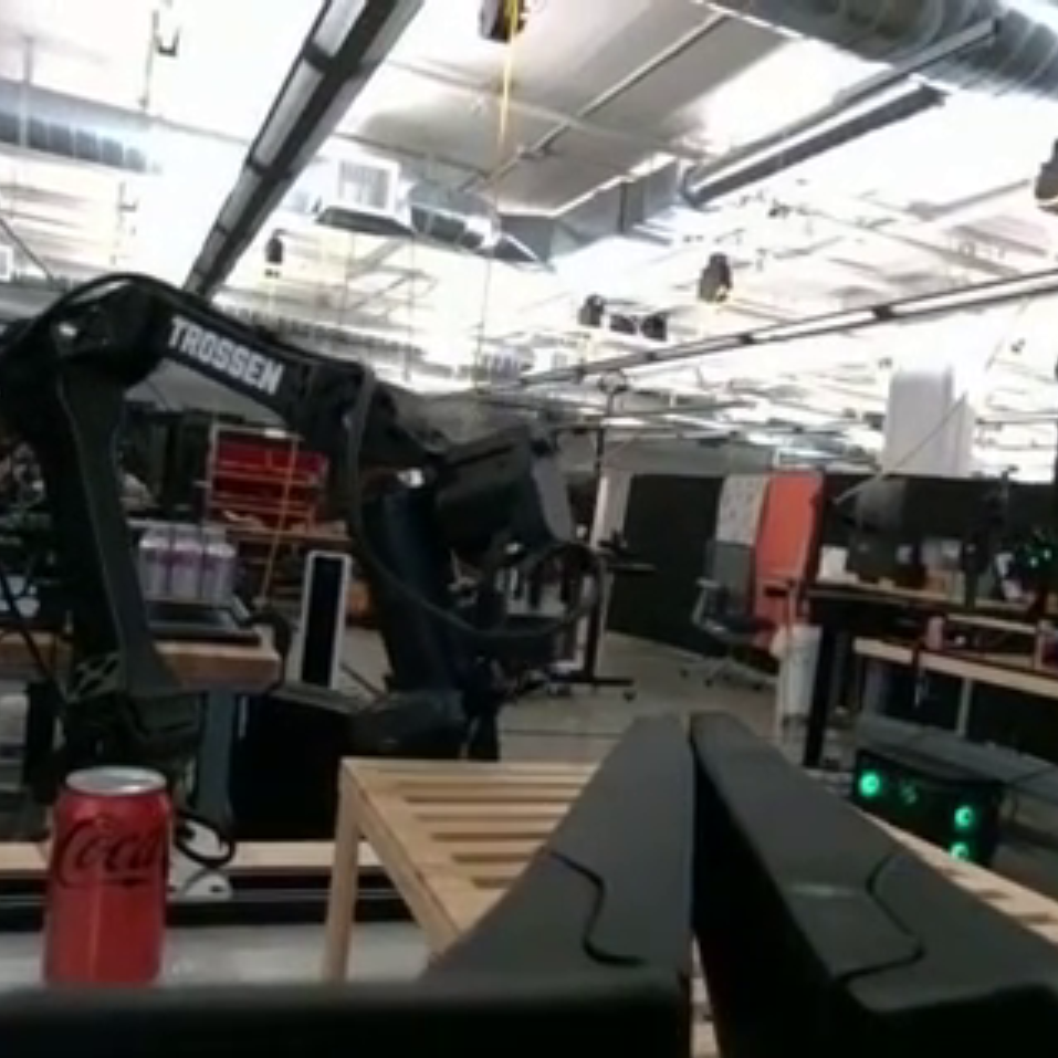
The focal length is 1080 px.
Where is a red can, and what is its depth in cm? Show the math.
Location: (111, 857)
Edges: (52, 872), (168, 881)
Size in the image = sqrt((168 - 52)**2 + (881 - 872)**2) = 116 px
Real size ~ 6.2 cm
Distance from the camera = focal length * real size / size in the image = 1080 * 6.2 / 116 = 57.7 cm
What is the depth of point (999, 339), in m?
4.717
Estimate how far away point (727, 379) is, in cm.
496.6
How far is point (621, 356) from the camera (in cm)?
493.5
